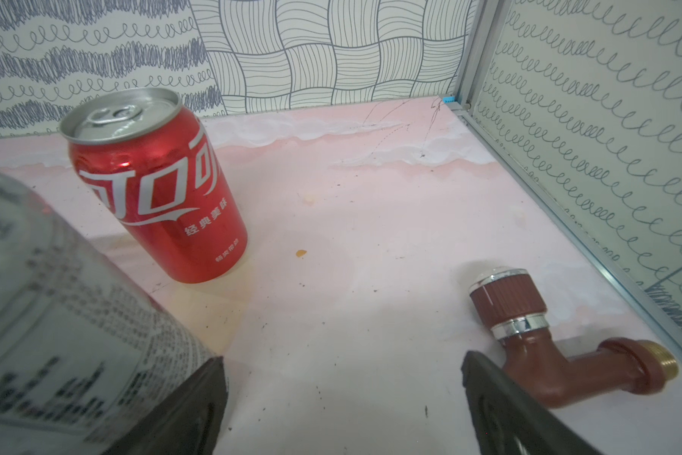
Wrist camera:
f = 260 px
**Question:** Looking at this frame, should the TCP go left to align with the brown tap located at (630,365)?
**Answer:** Nope

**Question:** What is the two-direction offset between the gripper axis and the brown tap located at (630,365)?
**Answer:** It's 6.1in to the right and 1.5in down.

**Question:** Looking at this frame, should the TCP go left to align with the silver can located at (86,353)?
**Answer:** Yep

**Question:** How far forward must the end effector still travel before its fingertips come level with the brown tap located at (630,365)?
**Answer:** 1.2in more.

